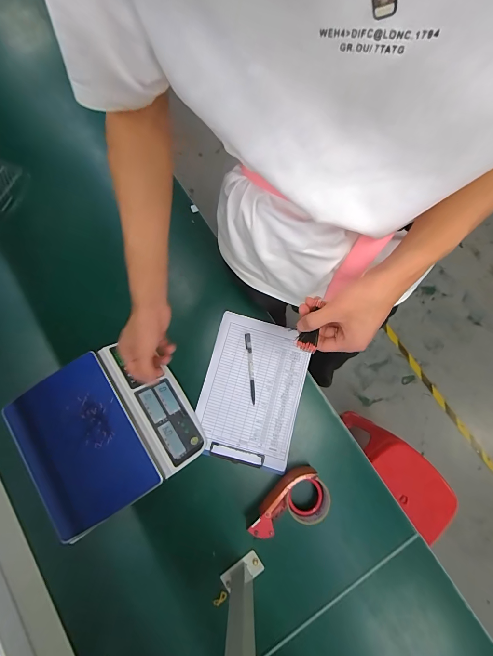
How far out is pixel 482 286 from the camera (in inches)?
62.17

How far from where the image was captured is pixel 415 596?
578mm

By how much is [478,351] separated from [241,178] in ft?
5.876

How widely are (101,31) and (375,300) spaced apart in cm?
36.4

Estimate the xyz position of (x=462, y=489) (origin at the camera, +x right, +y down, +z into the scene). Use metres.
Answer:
(1.005, 0.752, 1.391)

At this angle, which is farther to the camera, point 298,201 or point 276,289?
point 276,289

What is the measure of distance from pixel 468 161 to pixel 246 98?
0.661ft

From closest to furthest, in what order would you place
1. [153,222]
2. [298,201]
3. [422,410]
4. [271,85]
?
[271,85] → [298,201] → [153,222] → [422,410]

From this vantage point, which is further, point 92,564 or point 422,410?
point 422,410

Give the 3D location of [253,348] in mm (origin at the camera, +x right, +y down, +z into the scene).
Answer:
(16, 47, 686)

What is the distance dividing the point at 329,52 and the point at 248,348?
530 mm

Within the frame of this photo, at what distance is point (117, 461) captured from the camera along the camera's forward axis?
0.525 m

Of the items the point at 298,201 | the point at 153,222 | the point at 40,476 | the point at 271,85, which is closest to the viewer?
the point at 271,85

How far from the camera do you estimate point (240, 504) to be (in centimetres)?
63.3

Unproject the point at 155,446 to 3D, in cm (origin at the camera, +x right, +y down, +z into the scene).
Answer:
(-16.7, 21.7, 54.9)

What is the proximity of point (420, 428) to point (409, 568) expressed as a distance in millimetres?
989

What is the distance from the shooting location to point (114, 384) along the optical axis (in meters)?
0.568

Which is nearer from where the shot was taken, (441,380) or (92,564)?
(92,564)

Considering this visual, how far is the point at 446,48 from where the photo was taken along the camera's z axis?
7.79 inches

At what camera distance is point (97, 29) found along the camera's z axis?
0.265 m

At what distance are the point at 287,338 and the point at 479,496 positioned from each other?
1.399m

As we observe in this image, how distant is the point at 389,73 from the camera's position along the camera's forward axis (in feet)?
0.727

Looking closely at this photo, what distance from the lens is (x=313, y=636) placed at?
60.8 centimetres
